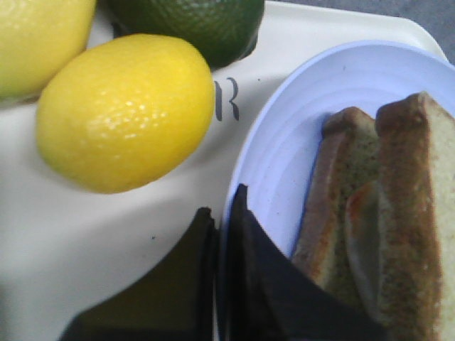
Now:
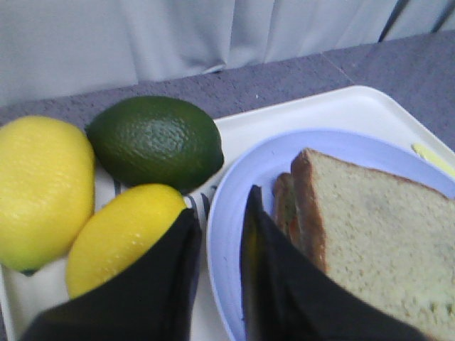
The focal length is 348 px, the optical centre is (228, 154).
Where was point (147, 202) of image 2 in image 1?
[164, 53]
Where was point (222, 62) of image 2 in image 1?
out of view
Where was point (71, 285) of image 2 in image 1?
[41, 131]
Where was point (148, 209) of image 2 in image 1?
[164, 63]
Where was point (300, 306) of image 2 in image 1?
on the gripper
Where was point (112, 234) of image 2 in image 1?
[111, 79]
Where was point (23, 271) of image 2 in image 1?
out of view
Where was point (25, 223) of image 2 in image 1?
out of view
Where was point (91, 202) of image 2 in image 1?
[86, 31]
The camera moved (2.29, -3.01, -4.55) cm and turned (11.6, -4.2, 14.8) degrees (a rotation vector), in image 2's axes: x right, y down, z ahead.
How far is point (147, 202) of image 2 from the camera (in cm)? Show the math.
Match in image 1: (164, 53)
Lens distortion: small
With the camera's turn undone = (164, 53) rotated by (-11.6, 4.2, -14.8) degrees = (178, 142)
Shift in y = 142 - 202 = -60 px
Pixels from centre = 142 - 154 = -12 px
Depth = (focal length * move down - pixels from centre * move ahead) / shift = (348 * (-3.01) - (-12) * (-4.55)) / (-60) = (-1047.48 - 54.6) / (-60) = -1102.08 / (-60) = 18.4 cm
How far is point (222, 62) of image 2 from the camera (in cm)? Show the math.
Match in image 1: out of view, so can't triangulate
Estimated depth ≈ 35.7 cm
